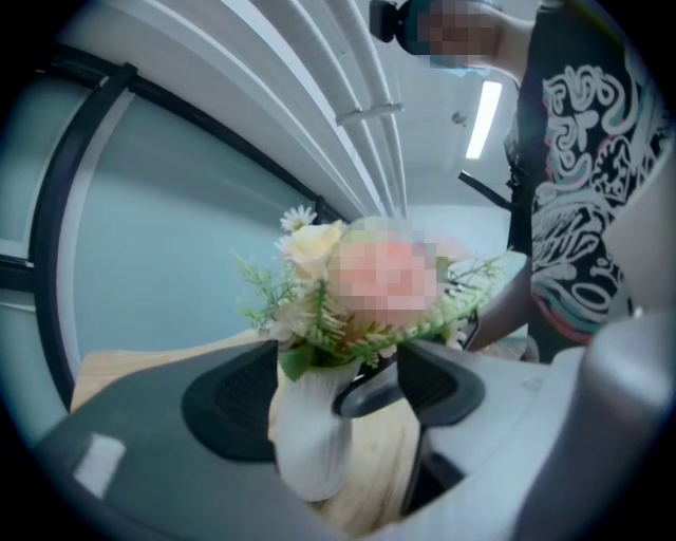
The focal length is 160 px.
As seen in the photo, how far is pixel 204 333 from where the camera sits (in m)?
0.704

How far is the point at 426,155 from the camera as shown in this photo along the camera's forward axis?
7.293ft

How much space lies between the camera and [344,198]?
1.572m

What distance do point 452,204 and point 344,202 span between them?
2.457 metres

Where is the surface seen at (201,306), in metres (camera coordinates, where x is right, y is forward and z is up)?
(-0.764, 0.700, -0.233)

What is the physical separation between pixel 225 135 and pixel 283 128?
359 mm

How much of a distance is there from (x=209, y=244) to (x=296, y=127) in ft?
2.875

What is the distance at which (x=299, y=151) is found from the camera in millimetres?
909

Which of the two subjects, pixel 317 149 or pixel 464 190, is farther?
pixel 464 190

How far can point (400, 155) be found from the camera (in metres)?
1.153

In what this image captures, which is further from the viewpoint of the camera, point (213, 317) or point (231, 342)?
point (213, 317)

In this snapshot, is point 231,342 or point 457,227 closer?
point 231,342

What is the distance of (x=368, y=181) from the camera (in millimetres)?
1712

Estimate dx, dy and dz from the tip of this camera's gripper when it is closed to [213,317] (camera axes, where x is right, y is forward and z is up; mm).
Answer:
(-745, 655, -256)

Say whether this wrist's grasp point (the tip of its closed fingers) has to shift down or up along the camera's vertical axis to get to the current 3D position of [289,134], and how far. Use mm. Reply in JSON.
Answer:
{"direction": "up", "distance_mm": 816}

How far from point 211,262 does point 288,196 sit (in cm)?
83.9

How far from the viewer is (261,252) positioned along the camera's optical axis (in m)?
1.085

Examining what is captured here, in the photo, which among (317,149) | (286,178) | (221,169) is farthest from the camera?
(286,178)

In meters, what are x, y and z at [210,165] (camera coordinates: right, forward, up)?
(-0.735, 0.670, 0.565)

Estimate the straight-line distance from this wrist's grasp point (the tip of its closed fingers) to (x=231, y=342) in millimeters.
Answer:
613

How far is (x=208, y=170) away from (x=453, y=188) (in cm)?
374.3

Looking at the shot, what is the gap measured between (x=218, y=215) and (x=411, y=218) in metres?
3.132

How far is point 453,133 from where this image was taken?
1.587 meters

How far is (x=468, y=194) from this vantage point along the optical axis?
2.517 metres

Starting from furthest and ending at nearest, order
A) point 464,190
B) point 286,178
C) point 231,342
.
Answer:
point 464,190 > point 286,178 > point 231,342

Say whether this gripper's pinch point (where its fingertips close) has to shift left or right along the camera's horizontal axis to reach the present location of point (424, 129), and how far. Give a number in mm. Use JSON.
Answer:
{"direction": "right", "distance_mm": 1180}

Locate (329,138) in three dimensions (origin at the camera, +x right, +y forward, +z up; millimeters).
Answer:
(-84, 1022, 952)
